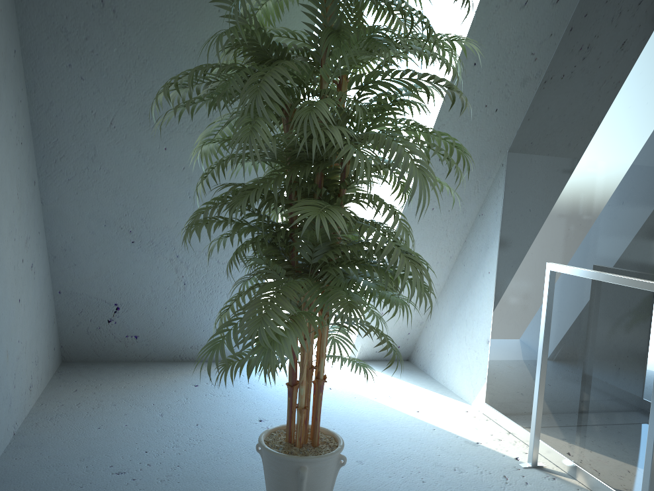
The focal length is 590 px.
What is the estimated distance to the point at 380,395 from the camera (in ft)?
10.7

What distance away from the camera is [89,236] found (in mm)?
2908

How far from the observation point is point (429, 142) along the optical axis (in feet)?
6.31

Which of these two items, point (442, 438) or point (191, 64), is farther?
point (442, 438)

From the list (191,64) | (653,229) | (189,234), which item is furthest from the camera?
(191,64)

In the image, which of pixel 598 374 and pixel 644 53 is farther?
pixel 598 374

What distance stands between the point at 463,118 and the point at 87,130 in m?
1.71

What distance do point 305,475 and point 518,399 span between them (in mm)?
1392

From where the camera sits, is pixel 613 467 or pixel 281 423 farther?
pixel 281 423

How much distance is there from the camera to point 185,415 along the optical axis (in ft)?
9.09

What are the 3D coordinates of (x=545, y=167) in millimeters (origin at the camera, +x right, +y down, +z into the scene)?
(993, -351, 2669)

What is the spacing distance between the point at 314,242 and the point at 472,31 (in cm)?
136

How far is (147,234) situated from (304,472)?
1.62 metres

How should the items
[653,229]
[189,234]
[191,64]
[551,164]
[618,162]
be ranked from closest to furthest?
[189,234], [653,229], [618,162], [191,64], [551,164]

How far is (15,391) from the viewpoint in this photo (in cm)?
242

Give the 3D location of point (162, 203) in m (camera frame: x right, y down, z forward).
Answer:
(-0.80, -0.21, 2.85)

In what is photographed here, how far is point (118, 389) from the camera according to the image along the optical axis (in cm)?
307

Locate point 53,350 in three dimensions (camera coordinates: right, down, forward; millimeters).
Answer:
(-1497, 576, 3203)

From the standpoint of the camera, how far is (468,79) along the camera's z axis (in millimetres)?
2672

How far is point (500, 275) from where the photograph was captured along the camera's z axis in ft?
9.82

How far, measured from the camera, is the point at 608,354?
224cm

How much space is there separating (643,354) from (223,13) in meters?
2.01

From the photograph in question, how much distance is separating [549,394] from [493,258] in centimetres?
77
